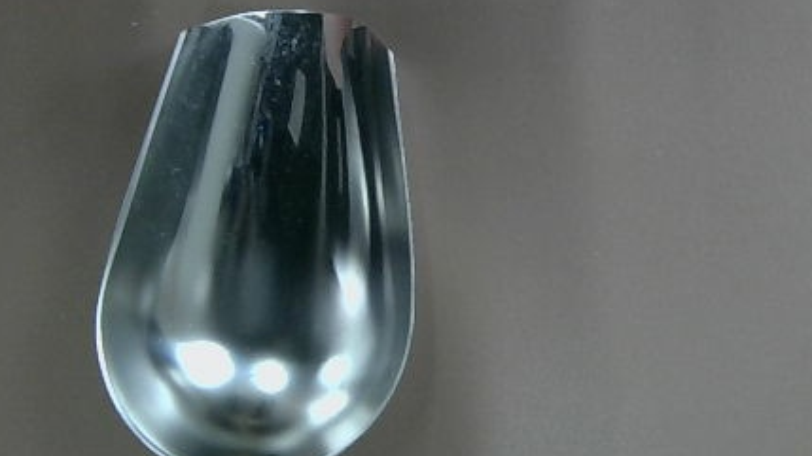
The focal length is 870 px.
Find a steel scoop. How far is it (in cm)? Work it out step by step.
Location: (254, 309)
Edges: (97, 318), (411, 318)
Size in pixels = 411 - 97 = 314 px
Actual size ≈ 9.6 cm
Distance from the camera = focal length * actual size / size in pixels = 870 * 9.6 / 314 = 26.6 cm
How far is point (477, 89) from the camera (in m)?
0.297
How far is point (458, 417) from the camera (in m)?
0.304
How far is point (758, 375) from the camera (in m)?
0.297
